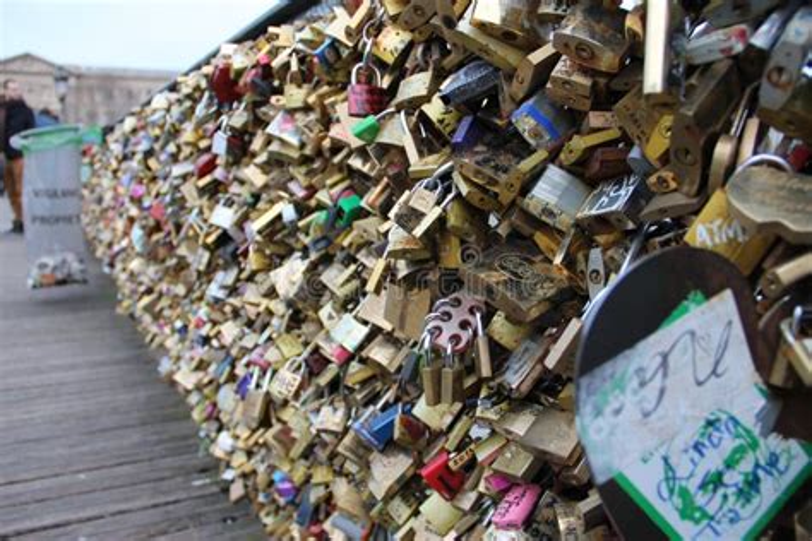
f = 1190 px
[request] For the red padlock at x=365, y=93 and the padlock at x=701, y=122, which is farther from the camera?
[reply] the red padlock
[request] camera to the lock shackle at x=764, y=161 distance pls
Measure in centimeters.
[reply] 57.6 centimeters
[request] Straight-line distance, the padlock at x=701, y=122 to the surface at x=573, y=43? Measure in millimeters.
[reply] 94 millimeters
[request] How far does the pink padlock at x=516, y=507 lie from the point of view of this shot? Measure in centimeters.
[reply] 76.3 centimeters
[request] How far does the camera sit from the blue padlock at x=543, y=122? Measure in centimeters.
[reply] 72.1 centimeters
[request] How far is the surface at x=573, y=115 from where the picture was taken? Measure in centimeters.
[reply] 72.5 centimeters
